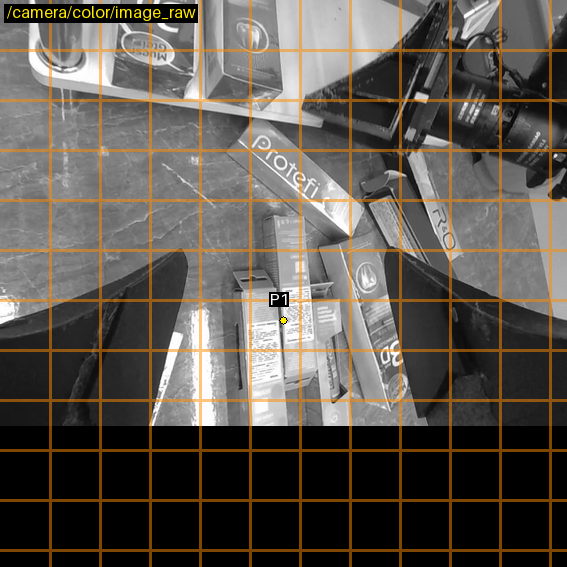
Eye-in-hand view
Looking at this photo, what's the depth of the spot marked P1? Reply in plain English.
Looking through the camera, the spot marked P1 is about 34.2 centimetres away.

